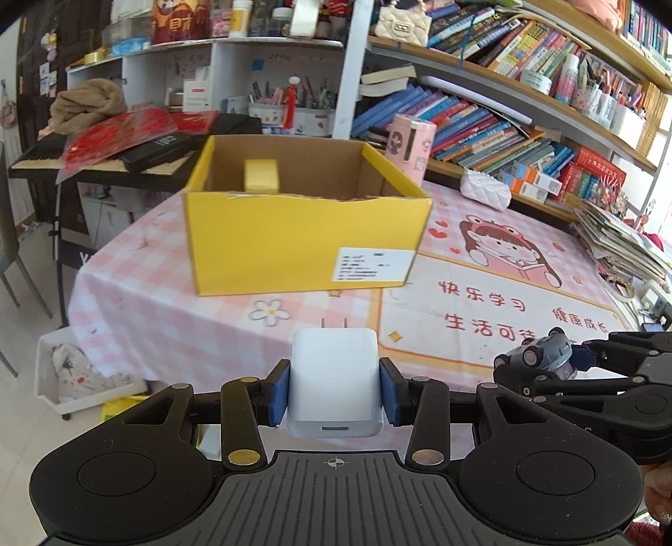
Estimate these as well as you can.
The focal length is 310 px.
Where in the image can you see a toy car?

542,357

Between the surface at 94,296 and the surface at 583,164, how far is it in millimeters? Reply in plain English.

It's about 1160 mm.

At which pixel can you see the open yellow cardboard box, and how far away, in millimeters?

303,244, 293 mm

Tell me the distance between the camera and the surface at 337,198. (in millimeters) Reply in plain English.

Close to 495 mm.

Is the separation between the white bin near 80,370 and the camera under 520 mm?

Nope

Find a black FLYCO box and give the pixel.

I can't find the black FLYCO box in this picture.

